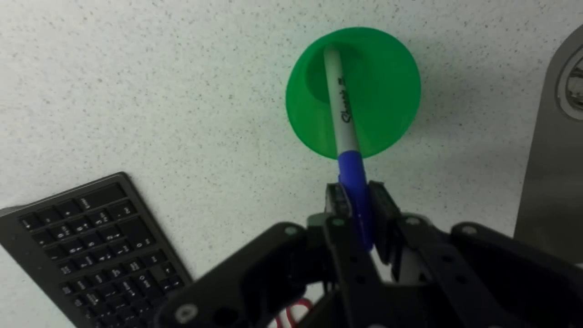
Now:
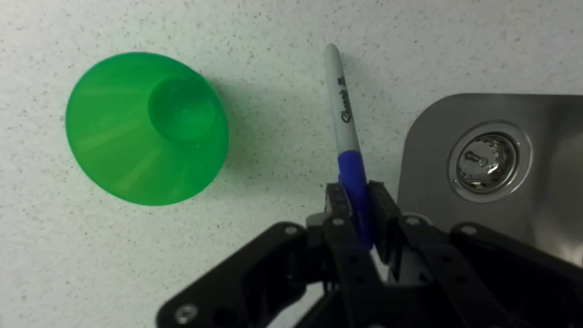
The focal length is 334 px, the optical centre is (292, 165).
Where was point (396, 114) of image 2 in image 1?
[538, 44]
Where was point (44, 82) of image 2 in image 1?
[215, 67]
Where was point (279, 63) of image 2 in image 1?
[422, 12]
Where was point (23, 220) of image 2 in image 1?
[205, 187]
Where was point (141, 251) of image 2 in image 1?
[300, 201]
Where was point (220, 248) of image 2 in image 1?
hidden
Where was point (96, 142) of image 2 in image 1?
[298, 113]
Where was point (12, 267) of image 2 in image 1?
[199, 224]
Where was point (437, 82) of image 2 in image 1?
out of view
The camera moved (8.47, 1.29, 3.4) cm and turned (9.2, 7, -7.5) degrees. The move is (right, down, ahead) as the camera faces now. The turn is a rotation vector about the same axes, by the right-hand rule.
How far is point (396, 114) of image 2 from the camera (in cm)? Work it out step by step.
Same point in image 1: (538, 44)
Lens distortion: small
With the camera's turn undone = (538, 44) rotated by (-9.2, -7, 7.5) degrees = (482, 135)
Parallax in x = 482 - 396 = 86 px
Pixels from centre = 482 - 292 = 190 px
Depth = (focal length * move right - pixels from centre * move ahead) / parallax = (334 * 8.47 - 190 * 3.4) / 86 = (2828.98 - 646) / 86 = 2182.98 / 86 = 25.4 cm
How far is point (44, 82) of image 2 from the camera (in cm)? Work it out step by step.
Same point in image 1: (215, 67)
Lens distortion: small
With the camera's turn undone = (215, 67) rotated by (-9.2, -7, 7.5) degrees = (184, 109)
Parallax in x = 184 - 44 = 140 px
Pixels from centre = 184 - 292 = -108 px
Depth = (focal length * move right - pixels from centre * move ahead) / parallax = (334 * 8.47 - (-108) * 3.4) / 140 = (2828.98 - (-367.2)) / 140 = 3196.18 / 140 = 22.8 cm
